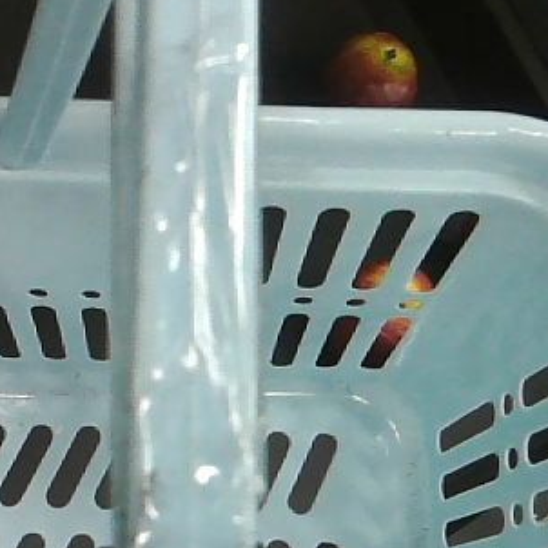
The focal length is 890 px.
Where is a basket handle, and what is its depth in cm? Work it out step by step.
Position in the image: (48, 66)
Opposite edges: (22, 60), (76, 82)
Size in the image = √((76 - 22)² + (82 - 60)²) = 58 px
Physical size ≈ 1.1 cm
Distance from the camera = focal length · physical size / size in the image = 890 · 1.1 / 58 = 16.9 cm
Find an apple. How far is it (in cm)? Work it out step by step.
Position in the image: (374, 64)
Opposite edges: (329, 68), (416, 68)
Size in the image = 416 - 329 = 87 px
Physical size ≈ 6.4 cm
Distance from the camera = focal length · physical size / size in the image = 890 · 6.4 / 87 = 65.5 cm
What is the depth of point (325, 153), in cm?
21.1
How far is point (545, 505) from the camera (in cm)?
26.6
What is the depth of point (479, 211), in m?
0.220
